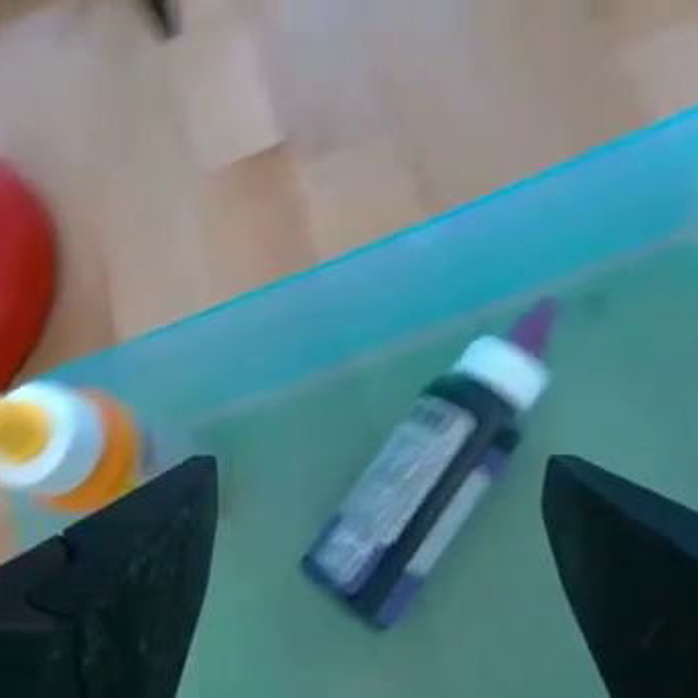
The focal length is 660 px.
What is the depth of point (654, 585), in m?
0.075
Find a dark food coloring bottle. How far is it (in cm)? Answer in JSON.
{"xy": [429, 487], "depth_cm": 20.1}
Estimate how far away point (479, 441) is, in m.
0.204
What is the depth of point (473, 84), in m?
0.269
